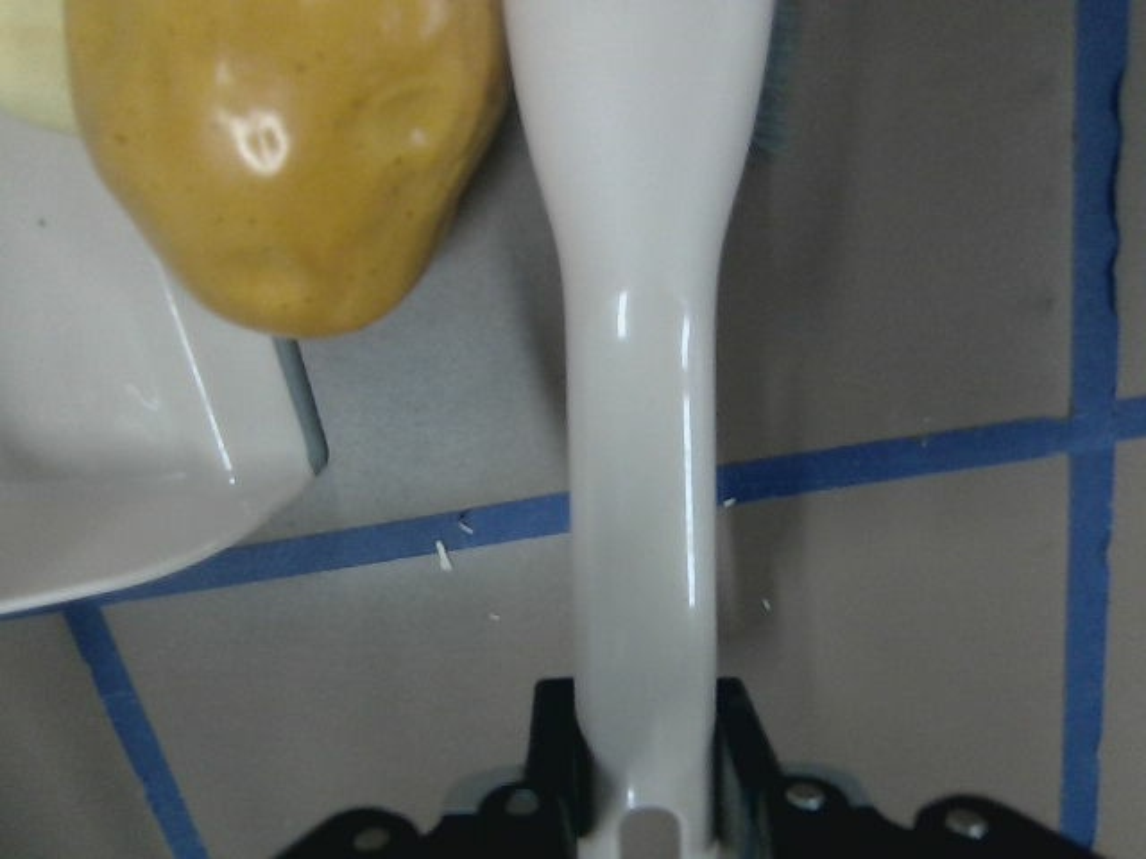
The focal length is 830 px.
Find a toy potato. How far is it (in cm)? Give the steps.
Position in the image: (285, 163)
Opposite edges: (97, 169), (475, 169)
Apparent size = 475 − 97 = 378 px
Actual size ≈ 5.9 cm
Distance from the camera = focal length × actual size / apparent size = 830 × 5.9 / 378 = 13.0 cm
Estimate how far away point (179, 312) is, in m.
0.17
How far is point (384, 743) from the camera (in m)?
0.21
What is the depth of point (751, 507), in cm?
18.7
